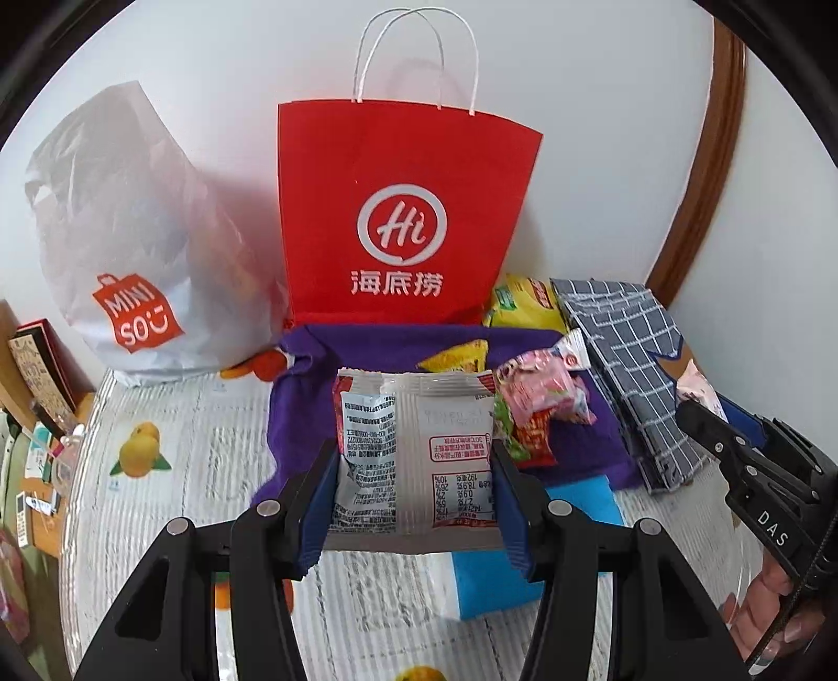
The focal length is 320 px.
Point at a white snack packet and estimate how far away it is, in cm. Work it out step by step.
Location: (414, 436)
Edge pixels: (340, 460), (488, 463)
Span in the image = √((488 − 340)² + (463 − 460)²) = 148 px
True span ≈ 5.1 cm
Distance = focal length × true span ÷ span in the image = 320 × 5.1 ÷ 148 = 11.0 cm
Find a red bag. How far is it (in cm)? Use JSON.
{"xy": [399, 199], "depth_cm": 26.0}
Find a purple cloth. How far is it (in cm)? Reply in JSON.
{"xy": [301, 419], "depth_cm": 27.2}
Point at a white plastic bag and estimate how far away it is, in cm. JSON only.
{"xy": [150, 270], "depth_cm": 19.3}
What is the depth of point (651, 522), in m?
0.061
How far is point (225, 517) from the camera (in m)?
0.219
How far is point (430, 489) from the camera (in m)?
0.099
